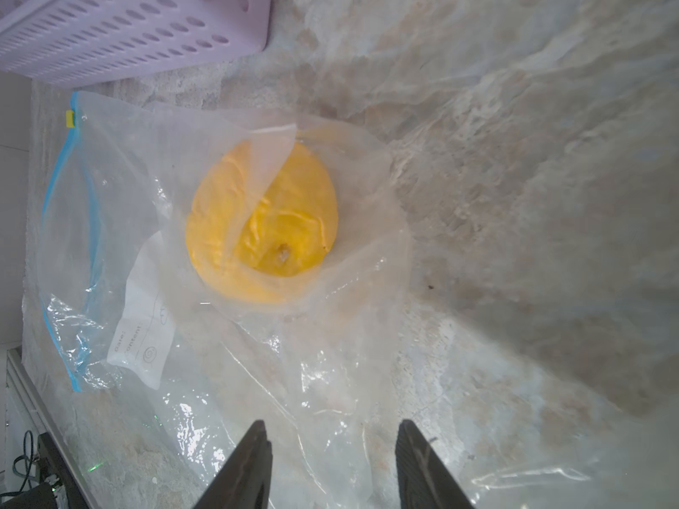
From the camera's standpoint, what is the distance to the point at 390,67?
0.15m

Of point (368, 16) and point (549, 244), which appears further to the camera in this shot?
point (368, 16)

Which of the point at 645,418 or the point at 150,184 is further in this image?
the point at 150,184

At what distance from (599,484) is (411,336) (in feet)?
0.28

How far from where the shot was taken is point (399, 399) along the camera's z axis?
0.477 feet

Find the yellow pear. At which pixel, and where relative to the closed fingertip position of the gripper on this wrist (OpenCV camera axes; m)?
(262, 221), offset (-0.035, -0.070, 0.044)

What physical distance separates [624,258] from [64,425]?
627mm

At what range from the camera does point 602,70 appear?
0.357 ft

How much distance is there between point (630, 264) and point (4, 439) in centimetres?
97.9

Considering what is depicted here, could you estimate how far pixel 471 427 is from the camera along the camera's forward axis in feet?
0.42

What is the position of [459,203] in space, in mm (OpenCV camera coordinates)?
(54, -21, 132)

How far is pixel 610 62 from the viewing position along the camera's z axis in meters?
0.11

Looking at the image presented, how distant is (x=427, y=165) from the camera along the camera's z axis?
5.45 inches

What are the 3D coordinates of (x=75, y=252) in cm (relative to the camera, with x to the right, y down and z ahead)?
(-33.0, -0.2, 34.6)

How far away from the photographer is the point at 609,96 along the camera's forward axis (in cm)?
10.8

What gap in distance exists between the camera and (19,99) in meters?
0.45

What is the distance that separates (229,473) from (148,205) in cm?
26.1

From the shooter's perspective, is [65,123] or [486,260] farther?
[65,123]
